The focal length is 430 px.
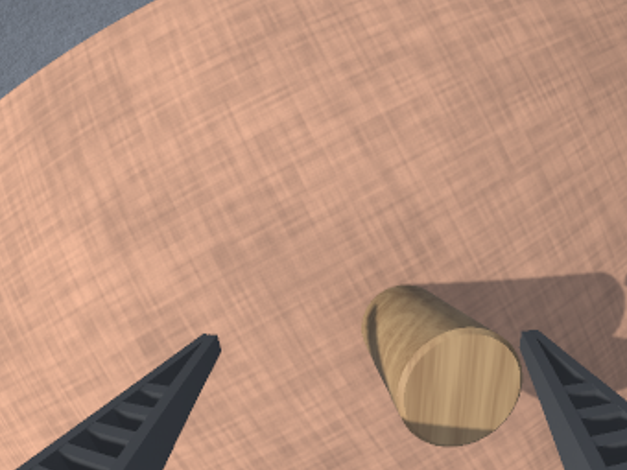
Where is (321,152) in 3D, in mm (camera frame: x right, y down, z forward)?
(3, -32, 165)

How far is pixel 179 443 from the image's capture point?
0.170m

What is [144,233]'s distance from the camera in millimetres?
165

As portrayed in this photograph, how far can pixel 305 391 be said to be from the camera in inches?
6.68

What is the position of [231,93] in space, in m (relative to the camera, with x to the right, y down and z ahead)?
(-0.034, -0.055, 0.163)

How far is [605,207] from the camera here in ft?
0.551

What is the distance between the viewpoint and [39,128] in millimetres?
162

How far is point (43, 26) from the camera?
2.974 feet

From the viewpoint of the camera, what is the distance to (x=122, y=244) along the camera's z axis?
0.543 feet

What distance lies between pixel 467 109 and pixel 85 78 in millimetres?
165

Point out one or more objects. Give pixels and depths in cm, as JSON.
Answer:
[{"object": "cylinder", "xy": [441, 367], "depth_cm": 9.9}]

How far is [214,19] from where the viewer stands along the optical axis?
0.161 m
